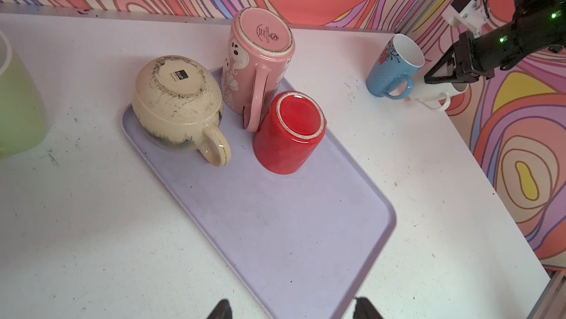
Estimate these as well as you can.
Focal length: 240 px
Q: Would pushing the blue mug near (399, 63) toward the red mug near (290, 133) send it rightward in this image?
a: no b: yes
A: a
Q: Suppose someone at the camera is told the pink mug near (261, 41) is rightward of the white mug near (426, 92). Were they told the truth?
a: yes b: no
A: b
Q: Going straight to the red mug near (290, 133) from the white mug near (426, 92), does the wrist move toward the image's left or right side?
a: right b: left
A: b
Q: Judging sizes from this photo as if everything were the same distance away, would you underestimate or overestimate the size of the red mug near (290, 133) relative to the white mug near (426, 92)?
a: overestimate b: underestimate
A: a
